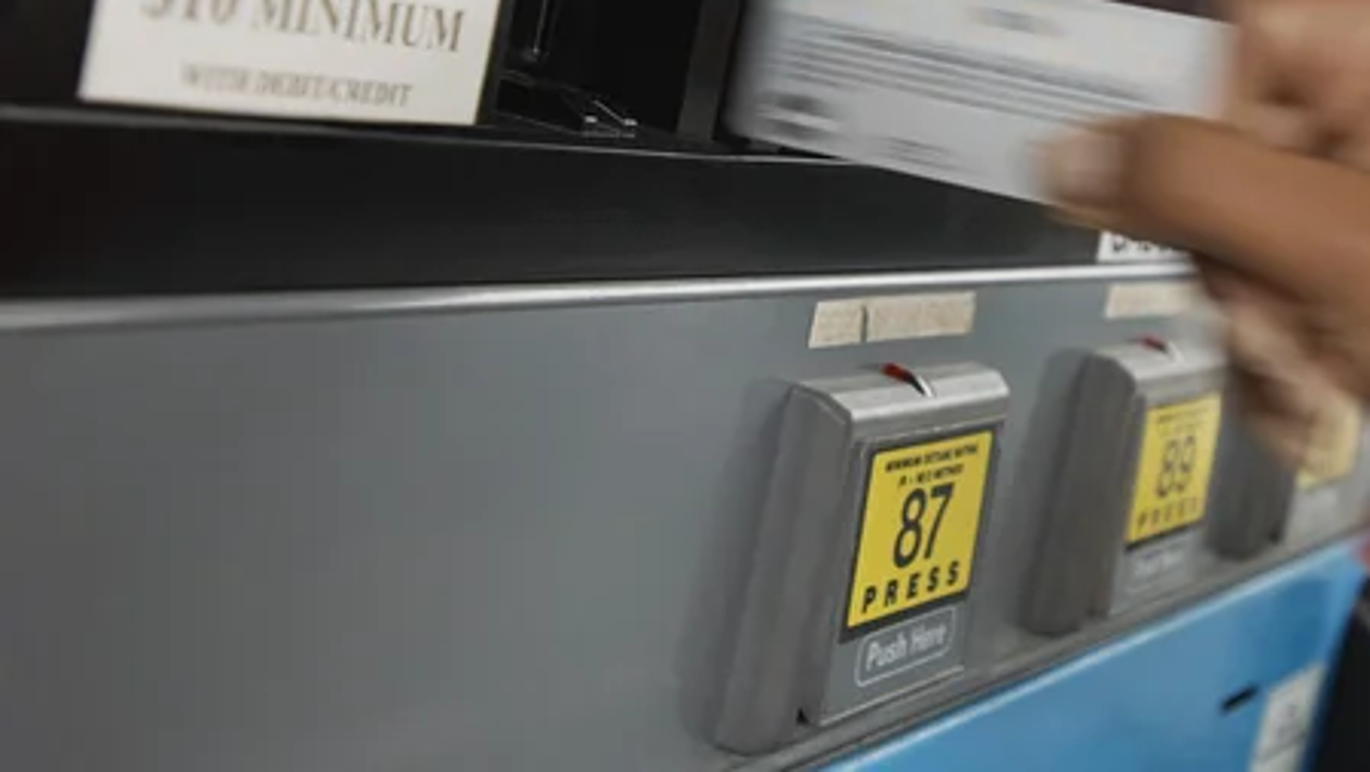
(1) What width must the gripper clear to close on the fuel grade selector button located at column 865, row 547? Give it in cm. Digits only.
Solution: 4.4
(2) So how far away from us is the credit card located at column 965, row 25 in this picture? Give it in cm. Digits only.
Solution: 48.9
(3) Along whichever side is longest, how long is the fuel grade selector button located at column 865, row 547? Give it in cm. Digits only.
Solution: 8.4
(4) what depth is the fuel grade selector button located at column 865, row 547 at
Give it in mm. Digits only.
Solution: 571
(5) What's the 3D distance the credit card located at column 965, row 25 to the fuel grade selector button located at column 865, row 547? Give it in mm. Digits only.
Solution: 130
